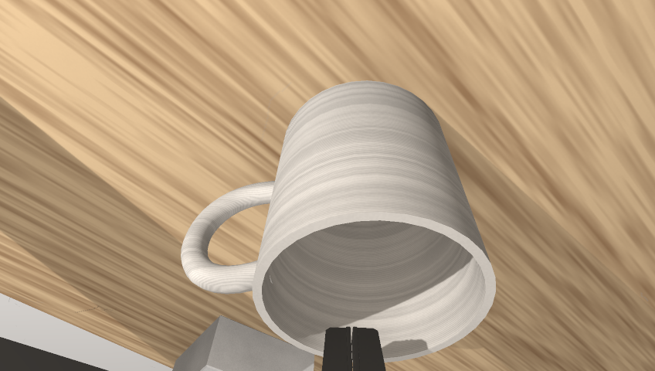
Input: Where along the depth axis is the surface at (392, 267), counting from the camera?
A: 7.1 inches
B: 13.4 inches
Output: A
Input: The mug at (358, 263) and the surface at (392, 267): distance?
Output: 0.6 inches
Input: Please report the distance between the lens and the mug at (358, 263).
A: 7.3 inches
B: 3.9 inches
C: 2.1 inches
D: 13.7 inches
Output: A
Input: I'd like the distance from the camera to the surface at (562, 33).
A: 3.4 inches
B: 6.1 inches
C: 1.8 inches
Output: B
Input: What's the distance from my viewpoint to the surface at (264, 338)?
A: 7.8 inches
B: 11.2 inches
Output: B
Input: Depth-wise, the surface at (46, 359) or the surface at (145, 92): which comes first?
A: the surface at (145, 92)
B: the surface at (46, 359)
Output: A
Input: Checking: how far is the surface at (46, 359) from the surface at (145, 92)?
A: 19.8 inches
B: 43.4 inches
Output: A
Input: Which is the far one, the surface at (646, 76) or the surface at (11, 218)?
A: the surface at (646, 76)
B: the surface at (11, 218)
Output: B
